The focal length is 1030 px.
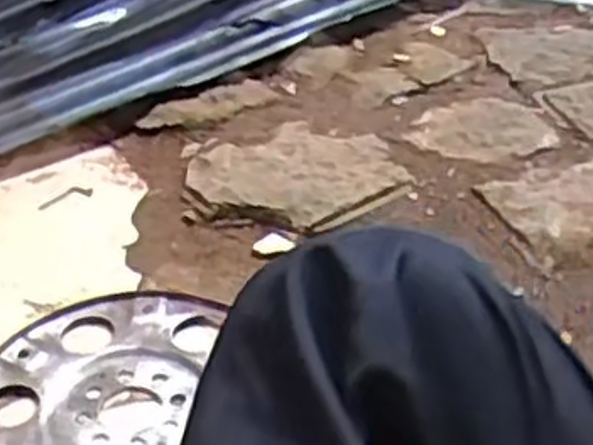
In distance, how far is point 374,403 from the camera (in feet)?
1.174

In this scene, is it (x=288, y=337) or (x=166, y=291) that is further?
(x=166, y=291)

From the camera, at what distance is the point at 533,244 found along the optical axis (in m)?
0.999

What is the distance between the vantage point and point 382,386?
359mm

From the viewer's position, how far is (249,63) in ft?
4.091

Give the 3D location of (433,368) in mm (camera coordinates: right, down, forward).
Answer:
(47, 50, 371)

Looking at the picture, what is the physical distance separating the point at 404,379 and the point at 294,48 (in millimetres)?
948

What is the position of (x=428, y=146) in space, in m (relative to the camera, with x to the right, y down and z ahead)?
(0.142, -0.083, 1.131)

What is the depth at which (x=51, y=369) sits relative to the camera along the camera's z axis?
0.873 m

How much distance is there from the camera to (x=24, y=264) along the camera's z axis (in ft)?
3.261

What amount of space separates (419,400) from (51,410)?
1.732 ft

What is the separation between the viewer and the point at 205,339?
35.73 inches

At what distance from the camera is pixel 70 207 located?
1.071m

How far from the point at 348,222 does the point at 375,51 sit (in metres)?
0.335

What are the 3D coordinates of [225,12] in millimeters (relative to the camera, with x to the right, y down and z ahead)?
(-90, -264, 1286)

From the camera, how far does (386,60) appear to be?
1.269 meters

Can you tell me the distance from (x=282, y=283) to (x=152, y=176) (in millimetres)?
739

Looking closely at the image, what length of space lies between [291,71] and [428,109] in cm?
17.8

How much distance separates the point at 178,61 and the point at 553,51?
45.6 cm
